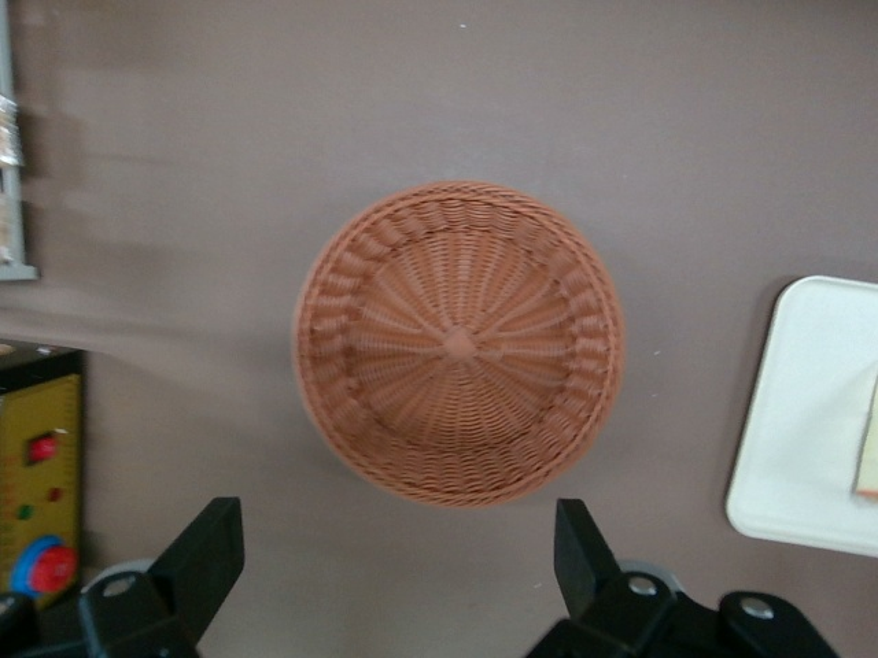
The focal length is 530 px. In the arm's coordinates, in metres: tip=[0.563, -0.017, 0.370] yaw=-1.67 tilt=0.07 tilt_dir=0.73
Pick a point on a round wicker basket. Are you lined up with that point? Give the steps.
Round wicker basket: at (458, 350)
Where the gripper would land: (446, 346)
Error right in the image ≈ 0.011 m
Error up in the image ≈ -0.004 m
Image right, in the arm's axes = (cos(yaw), sin(yaw)) = (cos(-1.67), sin(-1.67)) = (-0.099, -0.995)
Image up, in the arm's axes = (-sin(yaw), cos(yaw)) = (0.995, -0.099)
Move = error right · image right + error up · image up = 0.011 · (-0.099, -0.995) + (-0.004) · (0.995, -0.099) = (-0.005, -0.011) m
Target = tip + move = (0.563, -0.017) + (-0.005, -0.011) = (0.558, -0.028) m
Distance to move = √((-0.005)² + (-0.011)²) = 0.012 m
Lined up (within 0.02 m)? 0.012 < 0.02, so yes
